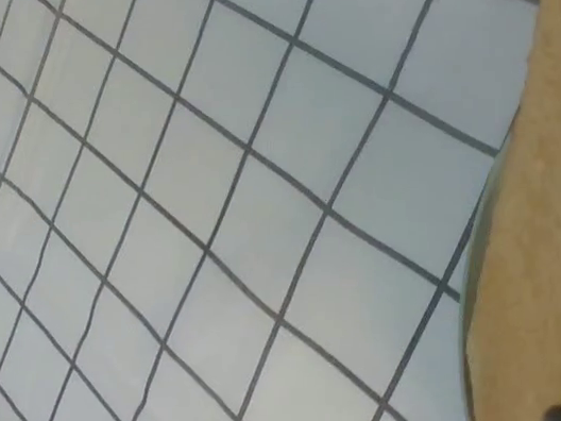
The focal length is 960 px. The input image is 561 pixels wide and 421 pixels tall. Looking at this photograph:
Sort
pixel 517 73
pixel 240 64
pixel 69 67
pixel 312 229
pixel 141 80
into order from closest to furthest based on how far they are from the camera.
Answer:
pixel 517 73 → pixel 312 229 → pixel 240 64 → pixel 141 80 → pixel 69 67

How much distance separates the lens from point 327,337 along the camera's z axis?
295mm

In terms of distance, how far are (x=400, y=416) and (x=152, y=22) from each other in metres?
0.188

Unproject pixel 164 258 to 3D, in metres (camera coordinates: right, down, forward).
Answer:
(-0.043, 0.018, 0.358)

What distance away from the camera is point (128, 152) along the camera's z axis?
1.248 ft

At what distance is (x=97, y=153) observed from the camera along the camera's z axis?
0.397 meters

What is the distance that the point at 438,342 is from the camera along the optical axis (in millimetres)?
265

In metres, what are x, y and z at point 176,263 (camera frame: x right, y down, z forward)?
(-0.038, 0.019, 0.352)

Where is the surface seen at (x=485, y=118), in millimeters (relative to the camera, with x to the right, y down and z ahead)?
(55, -25, 262)

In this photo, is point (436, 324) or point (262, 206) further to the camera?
point (262, 206)

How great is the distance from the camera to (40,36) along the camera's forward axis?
0.438 metres

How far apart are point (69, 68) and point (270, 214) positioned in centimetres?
14.7

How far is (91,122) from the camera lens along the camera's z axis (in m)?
0.402

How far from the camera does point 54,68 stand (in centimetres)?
42.8

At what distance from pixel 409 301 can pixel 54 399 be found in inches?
7.52

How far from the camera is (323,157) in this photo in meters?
0.304

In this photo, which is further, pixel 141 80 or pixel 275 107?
pixel 141 80

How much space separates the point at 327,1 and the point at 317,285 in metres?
0.090

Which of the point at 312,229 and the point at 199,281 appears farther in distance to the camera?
the point at 199,281

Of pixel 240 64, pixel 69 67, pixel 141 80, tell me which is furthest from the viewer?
pixel 69 67

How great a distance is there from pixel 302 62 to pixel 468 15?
0.065 m

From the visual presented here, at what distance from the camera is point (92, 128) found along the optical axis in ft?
1.313

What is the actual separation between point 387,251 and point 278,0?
9.9 centimetres
